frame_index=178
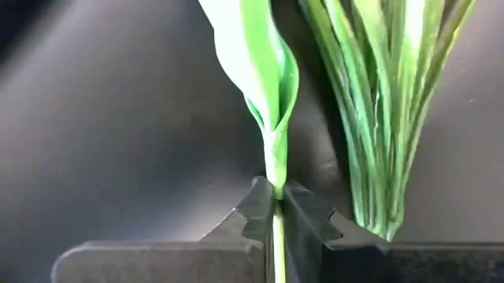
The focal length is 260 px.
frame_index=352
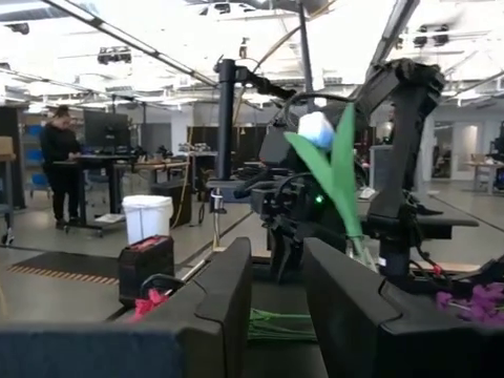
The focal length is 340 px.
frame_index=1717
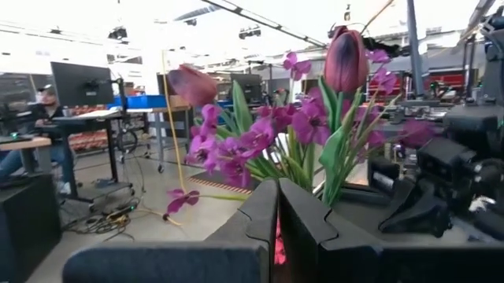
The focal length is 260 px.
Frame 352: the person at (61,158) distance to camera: 3826 millimetres
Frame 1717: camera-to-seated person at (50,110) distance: 2623 millimetres
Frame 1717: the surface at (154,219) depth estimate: 2424 millimetres
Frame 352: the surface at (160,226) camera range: 3018 millimetres
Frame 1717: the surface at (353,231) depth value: 62 millimetres
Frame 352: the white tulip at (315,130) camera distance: 448 millimetres
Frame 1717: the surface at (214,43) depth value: 5123 millimetres
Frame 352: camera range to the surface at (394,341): 54 millimetres
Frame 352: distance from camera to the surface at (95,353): 35 millimetres
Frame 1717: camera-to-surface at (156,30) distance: 5068 millimetres
